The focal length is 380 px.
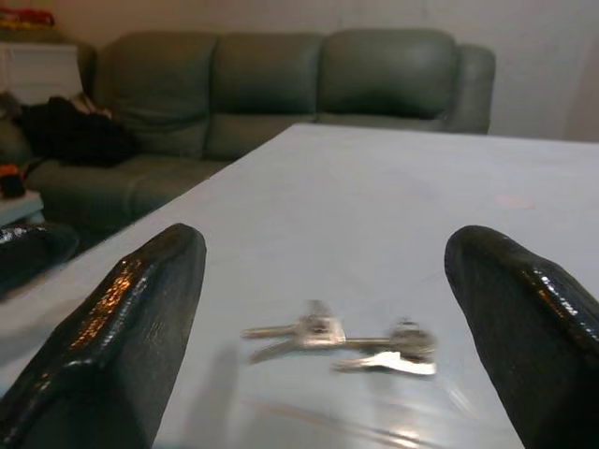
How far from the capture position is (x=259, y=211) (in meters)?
0.415

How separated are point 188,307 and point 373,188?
0.426 meters

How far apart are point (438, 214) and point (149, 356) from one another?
0.392 meters

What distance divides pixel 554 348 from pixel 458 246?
38 mm

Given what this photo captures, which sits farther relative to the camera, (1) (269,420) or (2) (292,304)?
(2) (292,304)

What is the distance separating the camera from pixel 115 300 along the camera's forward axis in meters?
0.066

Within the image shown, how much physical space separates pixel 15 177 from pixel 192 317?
1.265 metres

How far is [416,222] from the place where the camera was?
0.395 metres

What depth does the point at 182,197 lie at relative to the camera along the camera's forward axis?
45.0cm

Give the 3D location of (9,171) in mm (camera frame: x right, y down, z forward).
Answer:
(-825, -143, 1065)

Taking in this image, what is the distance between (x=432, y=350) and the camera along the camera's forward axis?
8.61 inches

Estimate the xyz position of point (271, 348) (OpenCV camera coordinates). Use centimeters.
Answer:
(-1.6, 7.5, 22.3)

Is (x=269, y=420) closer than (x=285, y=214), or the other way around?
(x=269, y=420)

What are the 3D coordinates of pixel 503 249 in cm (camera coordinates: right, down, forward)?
(4.5, 0.6, 8.2)

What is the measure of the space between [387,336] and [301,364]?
0.188 ft

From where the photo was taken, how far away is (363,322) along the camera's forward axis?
0.799ft

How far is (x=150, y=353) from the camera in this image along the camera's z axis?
6.7cm

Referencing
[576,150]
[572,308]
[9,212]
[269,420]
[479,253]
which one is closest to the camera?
[572,308]

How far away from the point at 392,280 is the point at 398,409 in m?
0.118

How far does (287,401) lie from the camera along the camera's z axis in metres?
0.190

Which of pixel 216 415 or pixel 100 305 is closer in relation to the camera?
pixel 100 305

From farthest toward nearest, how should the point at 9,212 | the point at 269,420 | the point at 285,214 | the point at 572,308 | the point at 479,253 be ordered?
1. the point at 9,212
2. the point at 285,214
3. the point at 269,420
4. the point at 479,253
5. the point at 572,308

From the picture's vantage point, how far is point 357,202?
443 millimetres
